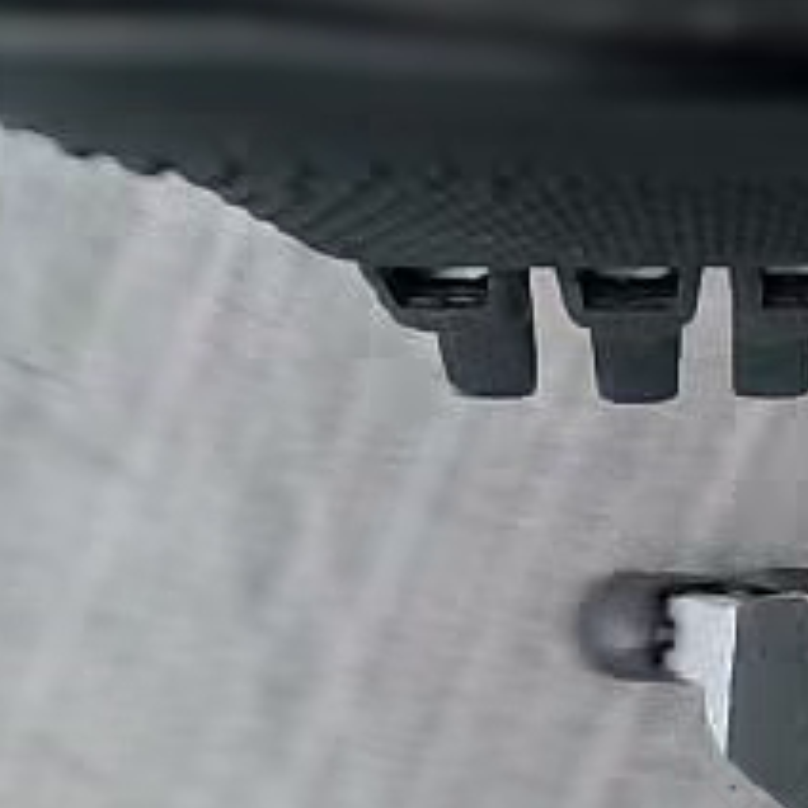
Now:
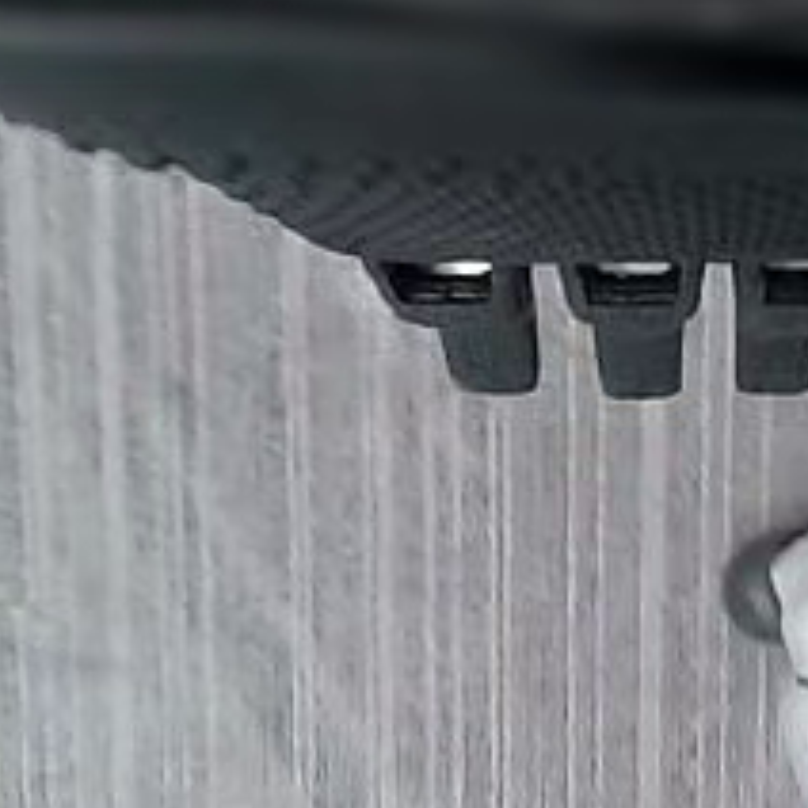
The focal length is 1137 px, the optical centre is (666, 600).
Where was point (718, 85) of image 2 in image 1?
on the gripper
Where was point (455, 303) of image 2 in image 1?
on the gripper
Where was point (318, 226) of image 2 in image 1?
on the gripper
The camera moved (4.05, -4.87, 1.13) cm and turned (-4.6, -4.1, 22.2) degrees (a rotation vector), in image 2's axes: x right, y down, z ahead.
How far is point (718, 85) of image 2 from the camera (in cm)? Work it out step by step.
In image 1: it moves with the camera, so can't triangulate
Estimated depth ~ 5.3 cm
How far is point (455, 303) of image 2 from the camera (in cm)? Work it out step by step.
In image 1: it moves with the camera, so can't triangulate
Estimated depth ~ 12.0 cm
